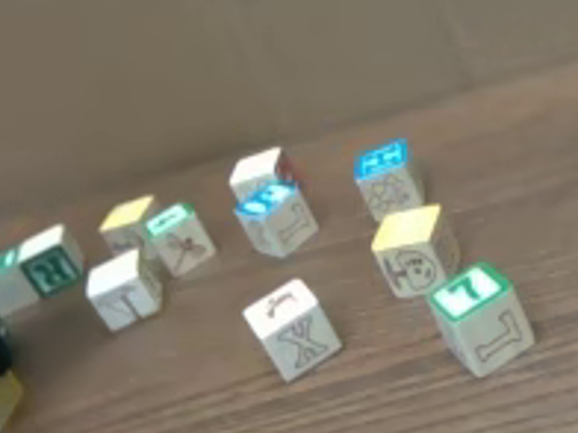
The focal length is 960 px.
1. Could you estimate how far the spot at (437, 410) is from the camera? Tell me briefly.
Roughly 0.385 metres from the viewpoint.
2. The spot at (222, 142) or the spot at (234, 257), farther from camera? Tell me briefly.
The spot at (222, 142) sits farther back.
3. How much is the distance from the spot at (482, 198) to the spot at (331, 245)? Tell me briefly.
Straight line: 0.090 metres.
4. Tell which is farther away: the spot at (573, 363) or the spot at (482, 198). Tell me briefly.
It would be the spot at (482, 198).
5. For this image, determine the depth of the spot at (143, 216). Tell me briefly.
Somewhere near 0.615 metres.
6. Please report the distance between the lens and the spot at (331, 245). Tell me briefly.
0.541 metres or so.
